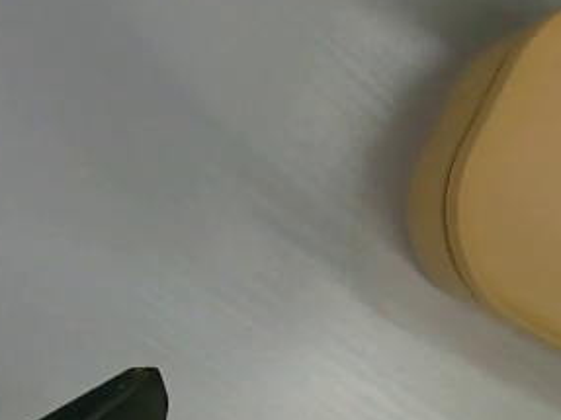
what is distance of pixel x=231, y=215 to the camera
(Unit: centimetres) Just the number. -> 25.0
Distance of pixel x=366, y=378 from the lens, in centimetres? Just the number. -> 26.0
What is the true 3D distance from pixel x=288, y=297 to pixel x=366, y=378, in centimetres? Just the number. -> 4.0
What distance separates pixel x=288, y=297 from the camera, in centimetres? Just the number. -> 25.4
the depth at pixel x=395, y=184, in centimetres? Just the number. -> 25.9
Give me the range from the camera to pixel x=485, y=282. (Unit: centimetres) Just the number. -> 21.4
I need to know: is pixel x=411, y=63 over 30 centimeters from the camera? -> no
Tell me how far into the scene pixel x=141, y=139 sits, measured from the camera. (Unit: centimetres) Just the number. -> 24.5
